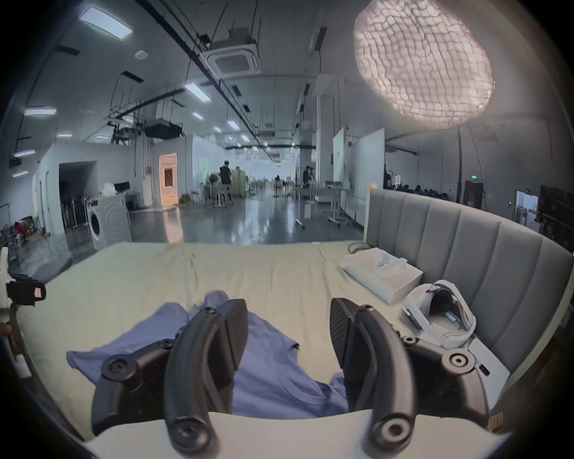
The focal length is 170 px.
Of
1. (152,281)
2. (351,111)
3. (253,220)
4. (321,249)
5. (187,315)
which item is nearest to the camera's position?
(187,315)

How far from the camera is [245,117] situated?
6423 mm

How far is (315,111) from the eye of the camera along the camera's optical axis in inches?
231.16

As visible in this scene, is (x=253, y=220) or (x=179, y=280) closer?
(x=179, y=280)

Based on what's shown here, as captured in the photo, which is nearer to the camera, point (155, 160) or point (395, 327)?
point (395, 327)

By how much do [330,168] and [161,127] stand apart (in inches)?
261.46

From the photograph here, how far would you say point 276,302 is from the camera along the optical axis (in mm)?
530

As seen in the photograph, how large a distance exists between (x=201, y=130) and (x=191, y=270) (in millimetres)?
8055

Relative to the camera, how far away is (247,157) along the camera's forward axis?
6754 mm

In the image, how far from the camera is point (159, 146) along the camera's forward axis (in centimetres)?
565.8

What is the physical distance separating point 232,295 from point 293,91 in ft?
24.90

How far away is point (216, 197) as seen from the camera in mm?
5789

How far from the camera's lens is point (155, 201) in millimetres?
6075

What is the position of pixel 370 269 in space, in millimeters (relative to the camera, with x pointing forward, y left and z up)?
(606, -328, -157)

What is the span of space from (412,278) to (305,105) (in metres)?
7.58

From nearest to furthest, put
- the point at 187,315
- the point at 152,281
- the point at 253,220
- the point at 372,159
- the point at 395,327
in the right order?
the point at 395,327 → the point at 187,315 → the point at 152,281 → the point at 372,159 → the point at 253,220

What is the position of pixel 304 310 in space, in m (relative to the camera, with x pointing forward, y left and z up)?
(0.495, -0.055, -0.252)

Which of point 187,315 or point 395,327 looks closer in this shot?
point 395,327

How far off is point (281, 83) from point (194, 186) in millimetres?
5443

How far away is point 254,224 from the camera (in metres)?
3.41

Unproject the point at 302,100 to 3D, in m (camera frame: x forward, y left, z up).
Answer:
(5.624, -0.648, 5.273)

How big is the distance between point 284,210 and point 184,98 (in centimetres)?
606.3

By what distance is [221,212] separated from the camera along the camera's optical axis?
4.56 m
